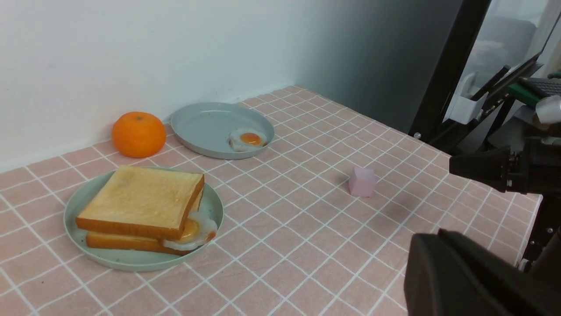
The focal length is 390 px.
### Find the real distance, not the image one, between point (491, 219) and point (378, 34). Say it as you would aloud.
eighty-one centimetres

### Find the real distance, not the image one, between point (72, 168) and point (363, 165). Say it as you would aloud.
fifty-one centimetres

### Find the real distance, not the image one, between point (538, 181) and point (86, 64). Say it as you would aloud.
sixty-one centimetres

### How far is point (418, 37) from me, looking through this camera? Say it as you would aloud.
one hundred fifty-eight centimetres

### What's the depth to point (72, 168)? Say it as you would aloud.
sixty centimetres

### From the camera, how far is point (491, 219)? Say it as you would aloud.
seventy centimetres

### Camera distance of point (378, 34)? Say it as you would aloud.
one hundred thirty-two centimetres

